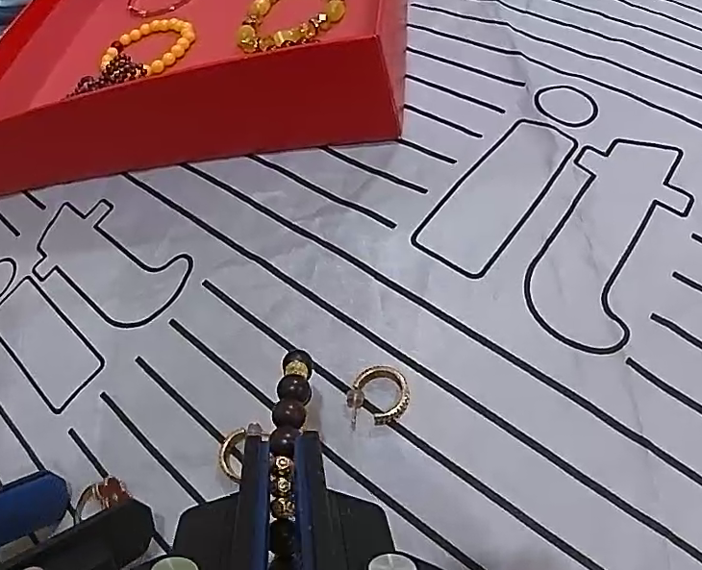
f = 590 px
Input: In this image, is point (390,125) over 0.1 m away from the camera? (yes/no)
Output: yes
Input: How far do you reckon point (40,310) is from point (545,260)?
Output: 0.200 m
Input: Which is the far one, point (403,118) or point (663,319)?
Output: point (403,118)
